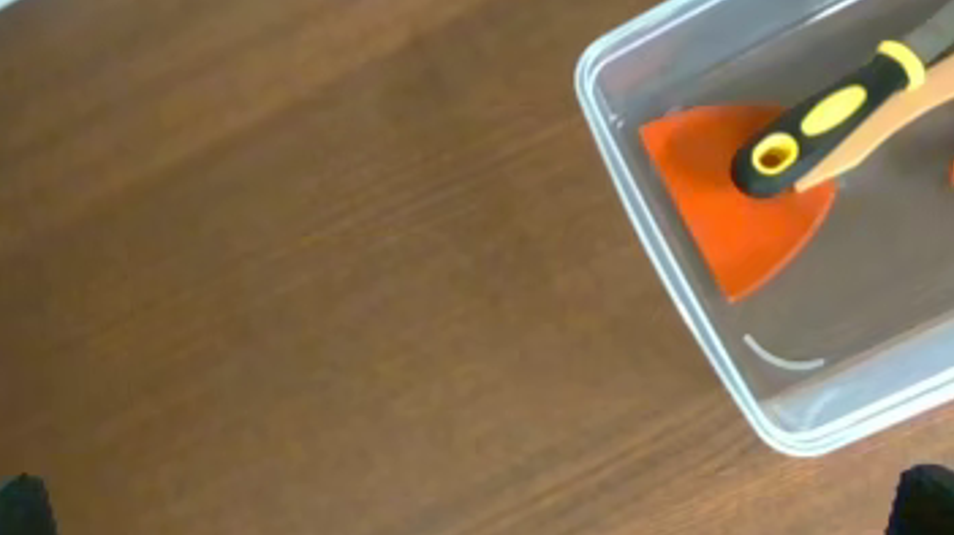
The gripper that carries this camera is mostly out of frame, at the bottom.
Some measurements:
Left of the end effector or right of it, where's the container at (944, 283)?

Hmm, right.

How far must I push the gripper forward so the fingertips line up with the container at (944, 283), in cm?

Close to 29 cm.

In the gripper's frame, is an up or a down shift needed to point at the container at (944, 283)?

It's down.

